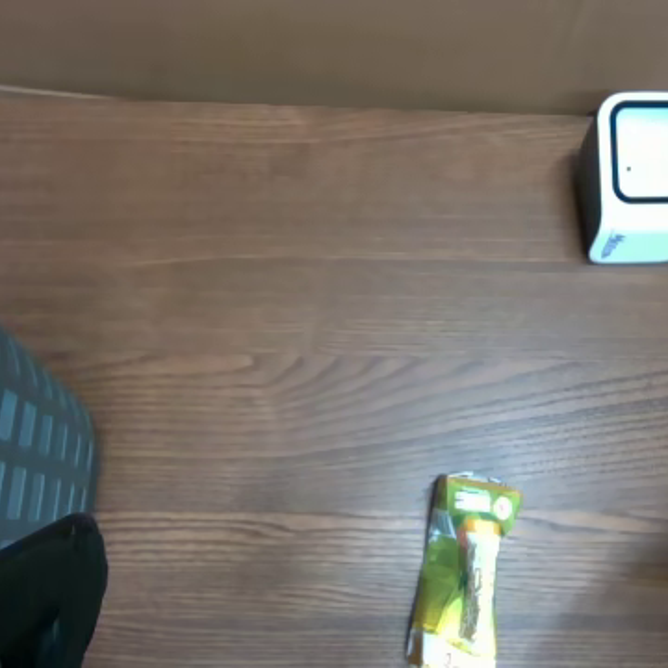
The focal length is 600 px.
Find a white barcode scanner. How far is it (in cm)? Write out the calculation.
Location: (641, 160)
Endpoints: (641, 91), (641, 262)
Apparent size = 262 - 91 = 171 px
Actual size: about 14.0 cm
Distance = focal length * actual size / apparent size = 600 * 14.0 / 171 = 49.1 cm
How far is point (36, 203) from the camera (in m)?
0.524
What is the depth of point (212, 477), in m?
0.452
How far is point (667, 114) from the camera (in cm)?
48.7
